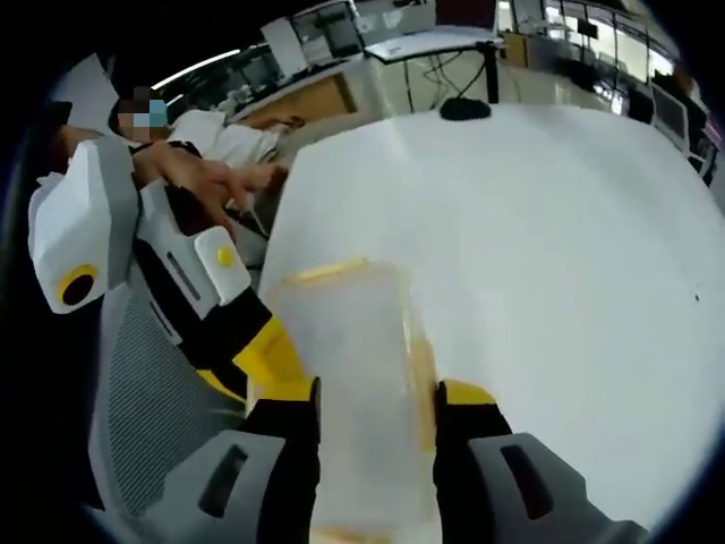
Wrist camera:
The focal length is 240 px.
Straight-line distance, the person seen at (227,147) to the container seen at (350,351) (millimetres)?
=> 807 mm
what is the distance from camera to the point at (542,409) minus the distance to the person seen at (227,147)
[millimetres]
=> -494 mm
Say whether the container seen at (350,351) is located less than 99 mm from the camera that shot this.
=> no
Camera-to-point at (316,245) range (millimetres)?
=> 280 mm
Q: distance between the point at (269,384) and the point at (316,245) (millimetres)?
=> 203 mm
